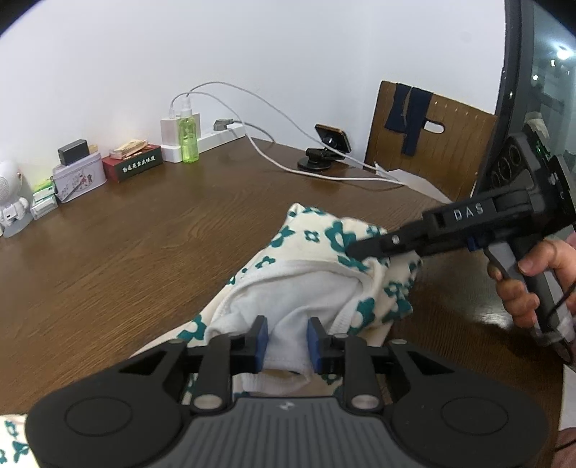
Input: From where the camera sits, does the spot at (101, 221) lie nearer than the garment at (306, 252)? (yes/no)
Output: no
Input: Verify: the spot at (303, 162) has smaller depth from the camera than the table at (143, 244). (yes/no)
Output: no
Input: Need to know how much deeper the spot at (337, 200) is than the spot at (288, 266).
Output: 18.6 centimetres
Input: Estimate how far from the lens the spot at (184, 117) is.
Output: 42.0 centimetres
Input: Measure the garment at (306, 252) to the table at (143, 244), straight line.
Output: 18.0 centimetres
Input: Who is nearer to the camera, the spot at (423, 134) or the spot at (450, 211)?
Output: the spot at (450, 211)
